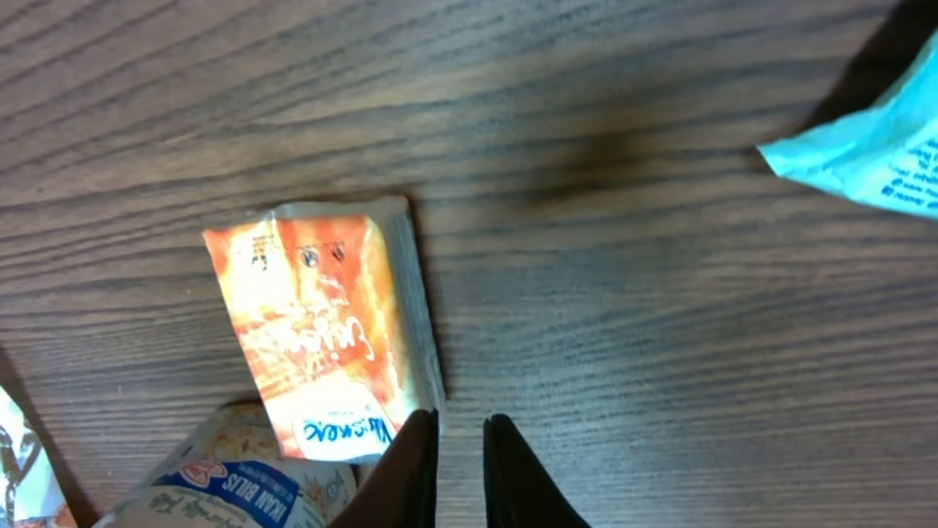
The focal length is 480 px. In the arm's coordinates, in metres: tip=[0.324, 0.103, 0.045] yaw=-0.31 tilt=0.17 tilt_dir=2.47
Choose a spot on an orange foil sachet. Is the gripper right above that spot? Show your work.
Orange foil sachet: at (317, 266)
Going straight down, the gripper lands at: (494, 315)
Error right in the image ≈ -0.042 m
Error up in the image ≈ 0.023 m
Image right, in the arm's axes = (cos(yaw), sin(yaw)) = (cos(-0.31), sin(-0.31)) = (0.952, -0.305)
Image up, in the arm's axes = (-sin(yaw), cos(yaw)) = (0.305, 0.952)
Move = error right * image right + error up * image up = -0.042 * (0.952, -0.305) + 0.023 * (0.305, 0.952) = (-0.033, 0.035) m
Goal = tip + move = (0.324, 0.103) + (-0.033, 0.035) = (0.291, 0.138) m
Distance to move = sqrt((-0.033)^2 + 0.035^2) = 0.048 m
Lined up (within 0.02 m)? 0.048 >= 0.02, so no
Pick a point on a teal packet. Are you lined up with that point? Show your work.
Teal packet: at (865, 156)
Going straight down, the gripper lands at: (494, 315)
Error right in the image ≈ 0.074 m
Error up in the image ≈ 0.053 m
Image right, in the arm's axes = (cos(yaw), sin(yaw)) = (cos(-0.31), sin(-0.31)) = (0.952, -0.305)
Image up, in the arm's axes = (-sin(yaw), cos(yaw)) = (0.305, 0.952)
Move = error right * image right + error up * image up = 0.074 * (0.952, -0.305) + 0.053 * (0.305, 0.952) = (0.087, 0.028) m
Goal = tip + move = (0.324, 0.103) + (0.087, 0.028) = (0.411, 0.131) m
Distance to move = sqrt(0.087^2 + 0.028^2) = 0.091 m
Lined up (within 0.02 m)? 0.091 >= 0.02, so no
